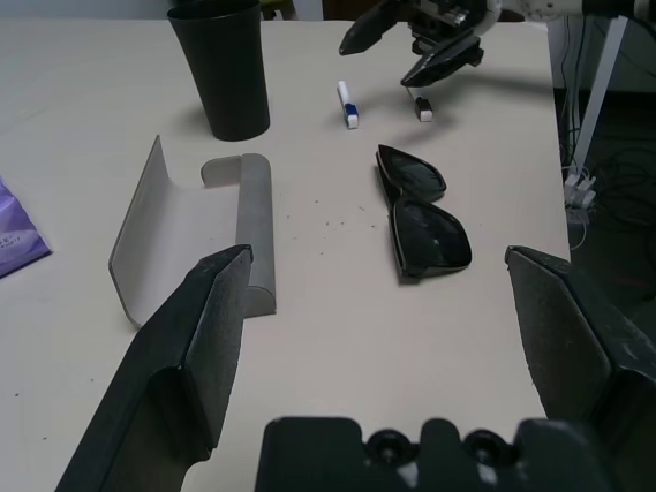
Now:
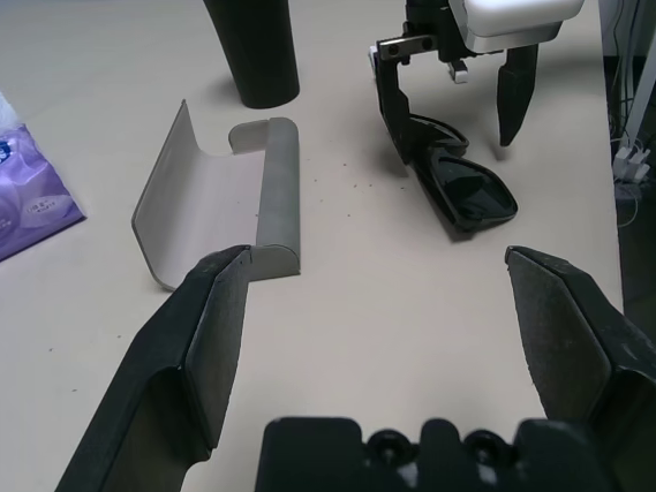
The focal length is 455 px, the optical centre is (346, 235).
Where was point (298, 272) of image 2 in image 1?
[273, 311]
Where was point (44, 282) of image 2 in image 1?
[8, 321]
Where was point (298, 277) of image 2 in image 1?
[274, 316]
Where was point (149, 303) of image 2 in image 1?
[122, 343]
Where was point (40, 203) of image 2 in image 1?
[5, 238]
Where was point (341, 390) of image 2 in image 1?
hidden
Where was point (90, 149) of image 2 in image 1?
[54, 178]
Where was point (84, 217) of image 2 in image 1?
[50, 251]
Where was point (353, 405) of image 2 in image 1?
hidden
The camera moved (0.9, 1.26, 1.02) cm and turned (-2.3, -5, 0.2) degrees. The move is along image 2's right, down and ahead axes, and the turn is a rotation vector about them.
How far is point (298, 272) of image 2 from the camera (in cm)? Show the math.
Same point in image 1: (273, 311)
Lens distortion: small
Without the rotation = (273, 311) rotated by (2.3, 5, -0.2) degrees = (314, 292)
Shift in y = 292 − 272 = 20 px
Pixels from centre = 292 − 235 = 57 px
Depth = (focal length × move down − pixels from centre × move ahead) ÷ shift = (455 × 1.26 − 57 × 1.02) ÷ 20 = (573.3 − 58.14) ÷ 20 = 515.16 ÷ 20 = 25.8 cm
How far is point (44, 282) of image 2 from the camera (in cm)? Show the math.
Same point in image 1: (8, 321)
Lens distortion: small
Without the rotation = (8, 321) rotated by (2.3, 5, -0.2) degrees = (68, 299)
Shift in x = 68 − 44 = 24 px
Pixels from centre = 68 − 346 = -278 px
Depth = (focal length × move right − pixels from centre × move ahead) ÷ shift = (455 × 0.9 − (-278) × 1.02) ÷ 24 = (409.5 − (-283.56)) ÷ 24 = 693.06 ÷ 24 = 28.9 cm
